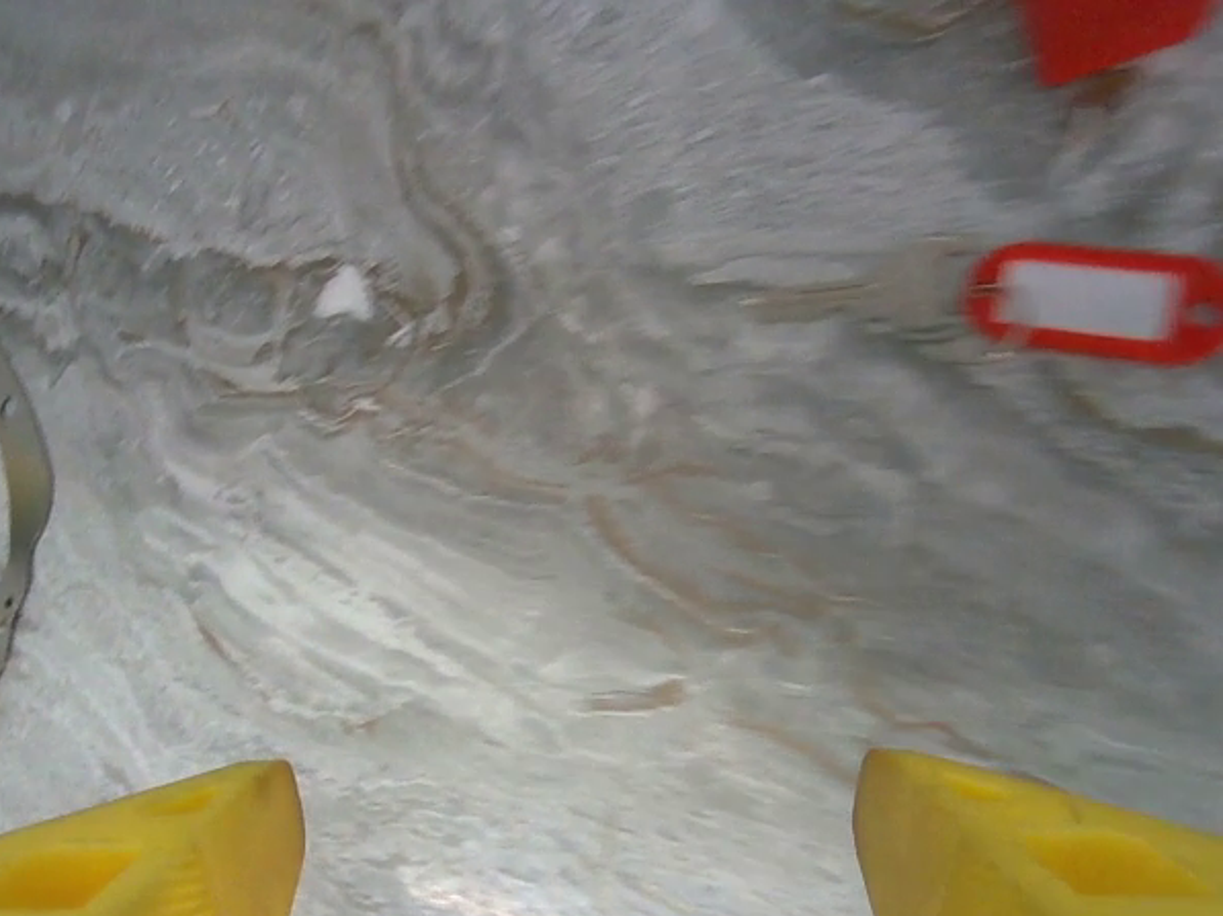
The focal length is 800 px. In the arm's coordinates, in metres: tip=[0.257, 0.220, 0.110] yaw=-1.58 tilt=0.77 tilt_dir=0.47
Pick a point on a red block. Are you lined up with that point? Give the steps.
Red block: pixel (1080, 35)
Where the gripper would land if lowered vertically: (753, 734)
Error right in the picture ≈ 0.080 m
Error up in the picture ≈ 0.138 m
Picture right, in the arm's axes = (cos(yaw), sin(yaw)) = (cos(-1.58), sin(-1.58)) = (-0.009, -1.000)
Picture up, in the arm's axes = (-sin(yaw), cos(yaw)) = (1.000, -0.009)
Move = error right * picture right + error up * picture up = 0.080 * (-0.009, -1.000) + 0.138 * (1.000, -0.009) = (0.137, -0.081) m
New position = tip + move = (0.257, 0.220) + (0.137, -0.081) = (0.394, 0.139) m
Length of the move = sqrt(0.137^2 + (-0.081)^2) = 0.159 m
Lined up (within 0.02 m)? 0.159 >= 0.02, so no
